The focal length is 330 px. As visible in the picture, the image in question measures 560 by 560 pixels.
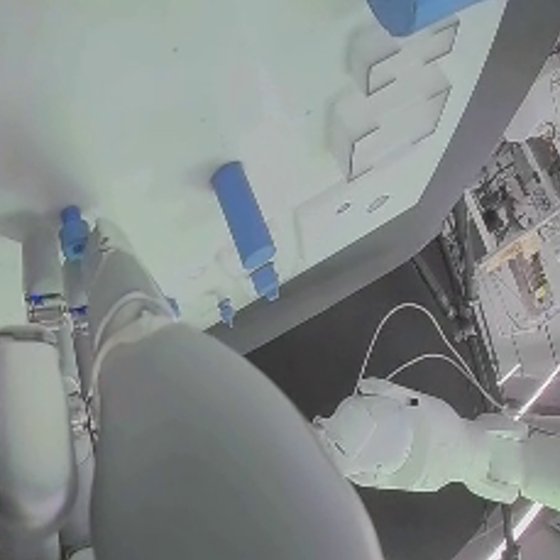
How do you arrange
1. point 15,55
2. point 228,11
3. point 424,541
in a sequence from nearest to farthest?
point 15,55
point 228,11
point 424,541

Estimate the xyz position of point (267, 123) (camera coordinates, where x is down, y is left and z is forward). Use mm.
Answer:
(-61, 3, 158)

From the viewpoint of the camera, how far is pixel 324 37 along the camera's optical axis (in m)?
0.131

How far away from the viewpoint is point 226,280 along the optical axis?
0.303m

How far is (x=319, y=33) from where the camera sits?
128 millimetres

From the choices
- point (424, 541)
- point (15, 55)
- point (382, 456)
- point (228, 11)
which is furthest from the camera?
point (424, 541)

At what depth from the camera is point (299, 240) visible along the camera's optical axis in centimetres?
30.7

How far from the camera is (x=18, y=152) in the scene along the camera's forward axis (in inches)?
3.21

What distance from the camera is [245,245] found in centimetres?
14.1

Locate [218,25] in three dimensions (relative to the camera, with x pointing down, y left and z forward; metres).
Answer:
(-0.070, 0.016, 0.101)

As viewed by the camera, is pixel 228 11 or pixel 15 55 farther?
pixel 228 11

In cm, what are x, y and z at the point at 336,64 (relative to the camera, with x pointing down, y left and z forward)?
(-8.0, -3.0, 14.9)

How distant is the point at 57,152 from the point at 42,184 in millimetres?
14

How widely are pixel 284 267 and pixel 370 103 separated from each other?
0.679 feet

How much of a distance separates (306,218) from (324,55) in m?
0.133

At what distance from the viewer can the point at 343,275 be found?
58.2cm

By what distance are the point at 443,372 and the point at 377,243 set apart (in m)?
0.442

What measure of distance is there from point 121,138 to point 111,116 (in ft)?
0.035

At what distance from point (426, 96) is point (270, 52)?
101 millimetres

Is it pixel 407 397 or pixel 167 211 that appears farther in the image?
pixel 407 397

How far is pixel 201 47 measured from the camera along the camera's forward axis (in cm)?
10.4

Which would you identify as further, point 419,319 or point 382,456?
point 419,319

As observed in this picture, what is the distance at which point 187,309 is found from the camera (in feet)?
1.024
